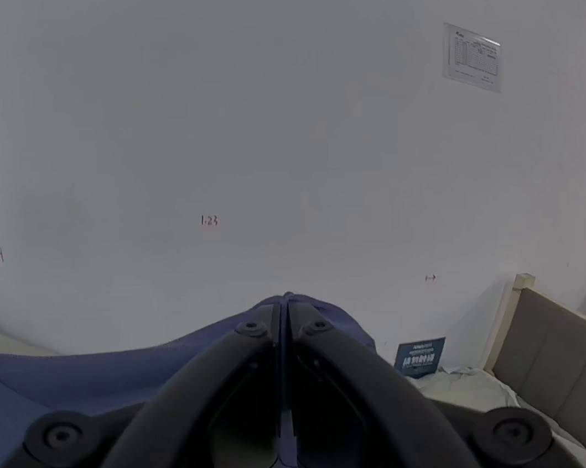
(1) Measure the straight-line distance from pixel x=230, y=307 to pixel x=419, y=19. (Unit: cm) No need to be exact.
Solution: I'd say 89cm.
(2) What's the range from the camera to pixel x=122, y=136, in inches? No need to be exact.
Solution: Roughly 24in from the viewpoint.
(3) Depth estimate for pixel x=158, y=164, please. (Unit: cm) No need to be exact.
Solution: I'd say 65cm.
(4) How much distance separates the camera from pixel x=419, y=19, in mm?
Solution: It's roughly 639mm from the lens.
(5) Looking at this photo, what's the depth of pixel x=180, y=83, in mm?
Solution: I'd say 608mm.
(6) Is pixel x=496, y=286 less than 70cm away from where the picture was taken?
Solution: No.
